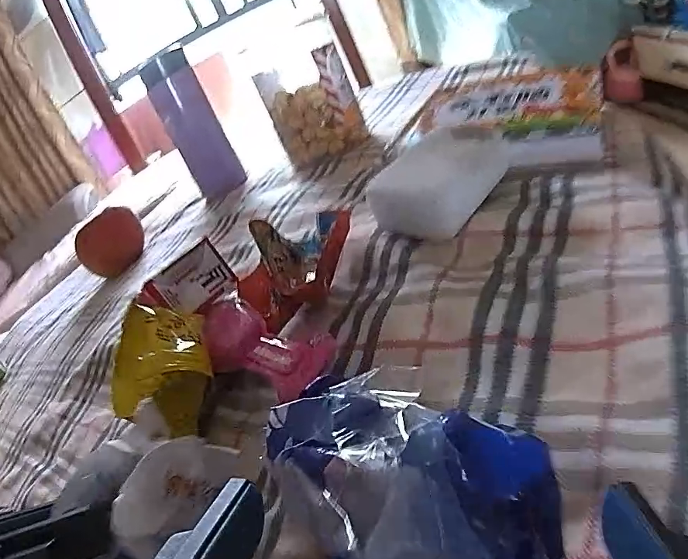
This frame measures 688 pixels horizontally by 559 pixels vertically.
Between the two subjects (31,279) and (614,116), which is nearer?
(614,116)

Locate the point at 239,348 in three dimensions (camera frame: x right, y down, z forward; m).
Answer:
(-0.050, 0.031, 0.219)

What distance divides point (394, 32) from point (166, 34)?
7.220ft

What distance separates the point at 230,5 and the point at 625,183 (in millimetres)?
4068

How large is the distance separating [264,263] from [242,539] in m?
0.170

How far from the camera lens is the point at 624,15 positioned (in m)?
1.352

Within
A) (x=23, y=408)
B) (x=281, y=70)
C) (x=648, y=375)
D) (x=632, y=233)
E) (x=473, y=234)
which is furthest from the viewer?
(x=281, y=70)

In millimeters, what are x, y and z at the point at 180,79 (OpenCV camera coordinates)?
(-197, -237, 504)

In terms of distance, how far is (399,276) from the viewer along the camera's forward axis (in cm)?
23.7

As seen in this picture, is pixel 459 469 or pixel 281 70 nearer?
pixel 459 469

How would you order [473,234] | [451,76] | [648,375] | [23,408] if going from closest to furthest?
[648,375]
[473,234]
[23,408]
[451,76]

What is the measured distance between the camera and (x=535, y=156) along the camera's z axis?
271 mm

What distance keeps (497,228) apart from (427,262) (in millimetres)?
41

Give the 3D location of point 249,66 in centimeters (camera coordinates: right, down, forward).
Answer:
(-10.6, -22.5, 46.2)

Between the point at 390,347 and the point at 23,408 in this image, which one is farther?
the point at 23,408

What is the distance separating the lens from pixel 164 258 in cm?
48.1

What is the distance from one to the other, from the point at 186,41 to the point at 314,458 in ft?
13.632

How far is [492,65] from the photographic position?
0.559m

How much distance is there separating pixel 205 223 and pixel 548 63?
1.470 metres

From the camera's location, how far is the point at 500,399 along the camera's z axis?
0.154 m

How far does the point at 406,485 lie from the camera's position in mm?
91

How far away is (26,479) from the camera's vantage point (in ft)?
0.914

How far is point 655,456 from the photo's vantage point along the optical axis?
106 mm
